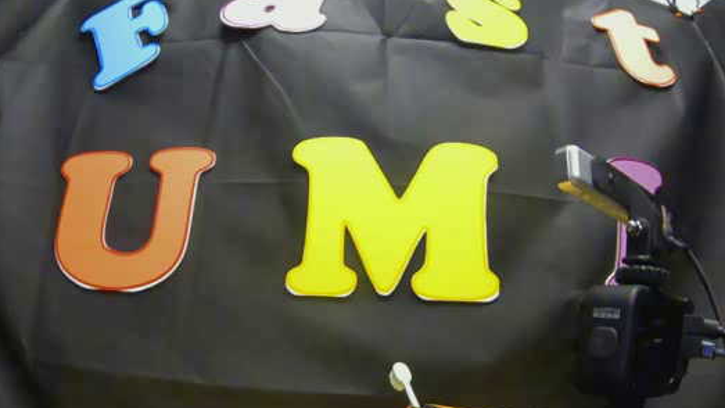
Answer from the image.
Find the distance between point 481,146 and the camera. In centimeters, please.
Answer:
76.4 centimeters.
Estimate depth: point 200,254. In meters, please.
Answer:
0.663 meters.
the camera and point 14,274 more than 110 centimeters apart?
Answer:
No.
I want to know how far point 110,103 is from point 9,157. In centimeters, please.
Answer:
22.9 centimeters.
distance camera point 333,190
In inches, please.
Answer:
28.2 inches.
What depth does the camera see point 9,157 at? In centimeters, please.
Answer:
63.2 centimeters.
